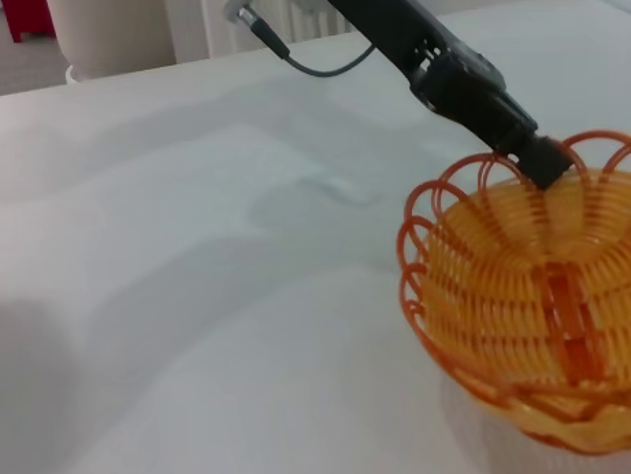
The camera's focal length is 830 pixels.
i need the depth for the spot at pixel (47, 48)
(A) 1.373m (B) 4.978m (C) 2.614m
C
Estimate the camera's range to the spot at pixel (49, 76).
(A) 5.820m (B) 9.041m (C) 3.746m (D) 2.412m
D
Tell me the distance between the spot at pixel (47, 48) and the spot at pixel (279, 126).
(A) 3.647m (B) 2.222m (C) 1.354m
B
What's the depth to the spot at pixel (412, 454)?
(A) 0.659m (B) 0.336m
B
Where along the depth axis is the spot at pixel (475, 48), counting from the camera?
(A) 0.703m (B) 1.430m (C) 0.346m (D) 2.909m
A
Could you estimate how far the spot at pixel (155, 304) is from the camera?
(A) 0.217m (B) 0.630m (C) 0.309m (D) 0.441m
D
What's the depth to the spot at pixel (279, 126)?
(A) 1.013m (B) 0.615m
B
